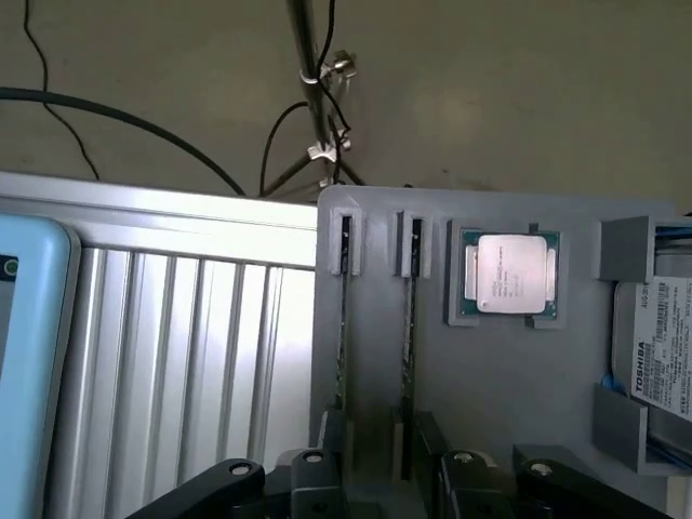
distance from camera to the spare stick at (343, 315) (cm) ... 23.7
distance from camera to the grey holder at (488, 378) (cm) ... 24.2
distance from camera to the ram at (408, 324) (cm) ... 23.9
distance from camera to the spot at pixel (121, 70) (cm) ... 109.3
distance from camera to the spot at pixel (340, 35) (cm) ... 109.5
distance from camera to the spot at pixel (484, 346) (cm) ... 24.2
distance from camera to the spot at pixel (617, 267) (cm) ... 22.7
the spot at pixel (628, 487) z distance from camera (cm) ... 24.4
